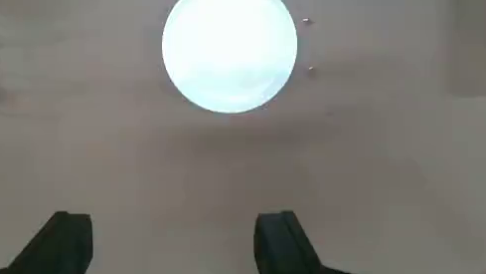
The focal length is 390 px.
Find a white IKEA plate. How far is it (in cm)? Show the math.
Position in the image: (230, 34)
Edges: (162, 45), (296, 45)
Apparent size = 296 - 162 = 134 px
Actual size ≈ 18.3 cm
Distance = focal length · actual size / apparent size = 390 · 18.3 / 134 = 53.3 cm
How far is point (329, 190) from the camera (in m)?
0.581
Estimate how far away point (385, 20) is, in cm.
51.9
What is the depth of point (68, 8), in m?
0.551
